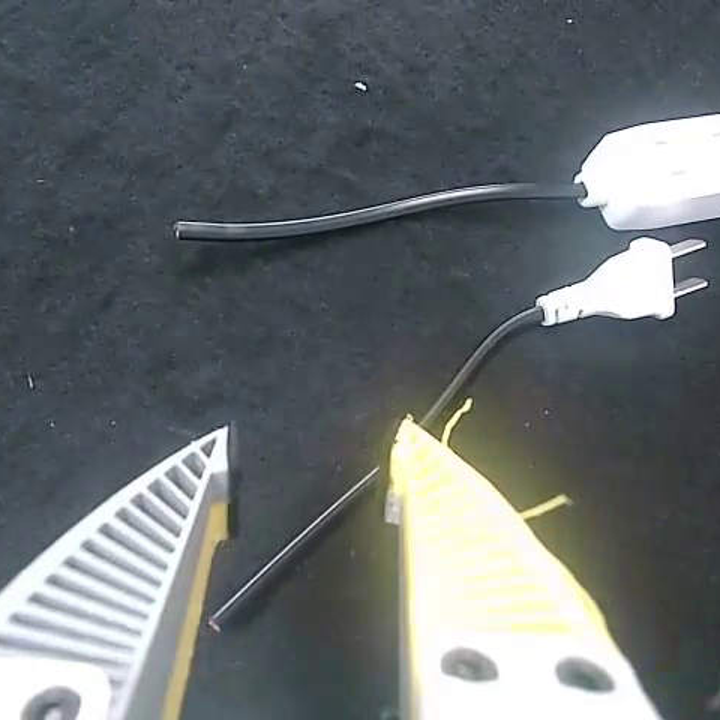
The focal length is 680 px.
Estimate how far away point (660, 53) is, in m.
0.258
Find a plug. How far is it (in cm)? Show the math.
Position in the image: (630, 285)
Opposite edges: (620, 253), (624, 318)
Size in pixels = sqrt((624 - 620)**2 + (318 - 253)**2) = 65 px
Actual size ~ 1.8 cm
Distance from the camera = focal length * actual size / size in pixels = 680 * 1.8 / 65 = 18.8 cm
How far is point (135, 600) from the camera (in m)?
0.087
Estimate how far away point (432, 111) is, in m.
0.226
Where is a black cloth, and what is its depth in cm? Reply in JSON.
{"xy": [38, 345], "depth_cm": 17.3}
